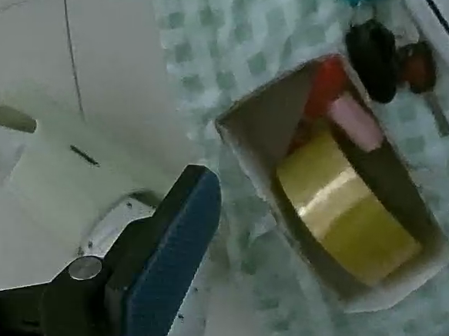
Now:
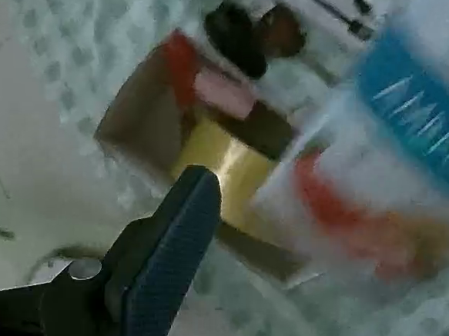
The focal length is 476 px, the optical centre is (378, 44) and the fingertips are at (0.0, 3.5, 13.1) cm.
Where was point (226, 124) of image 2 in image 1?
[346, 149]
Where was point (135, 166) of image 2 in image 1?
[237, 149]
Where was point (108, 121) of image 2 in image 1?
[235, 109]
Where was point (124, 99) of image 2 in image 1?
[259, 93]
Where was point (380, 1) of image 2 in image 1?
out of view
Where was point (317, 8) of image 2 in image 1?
out of view
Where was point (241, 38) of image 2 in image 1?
[376, 58]
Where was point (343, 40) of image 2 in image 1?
out of view
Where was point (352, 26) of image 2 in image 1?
out of view
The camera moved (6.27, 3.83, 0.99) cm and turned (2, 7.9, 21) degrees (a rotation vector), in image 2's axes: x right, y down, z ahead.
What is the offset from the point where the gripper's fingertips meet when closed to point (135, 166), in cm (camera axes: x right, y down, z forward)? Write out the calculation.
In image 1: (237, 149)
Lens distortion: too large to triangulate
Depth by eye ≈ 26.1 cm
Right of the camera ≈ -15.1 cm
Down from the camera ≈ 7.6 cm
From the fingertips = (right, down, depth) - fingertips = (-15.1, 7.6, 26.1) - (0.0, 3.5, 13.1) = (-15.1, 4.1, 13.0) cm
Would the fingertips close on that exact spot? no
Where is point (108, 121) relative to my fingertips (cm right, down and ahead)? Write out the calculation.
In image 1: (235, 109)
Lens distortion: too large to triangulate
Depth by eye ≈ 25.6 cm
Right of the camera ≈ -16.5 cm
Down from the camera ≈ 4.7 cm
From the fingertips = (right, down, depth) - fingertips = (-16.5, 4.7, 25.6) - (0.0, 3.5, 13.1) = (-16.5, 1.2, 12.5) cm
Would the fingertips close on that exact spot? no
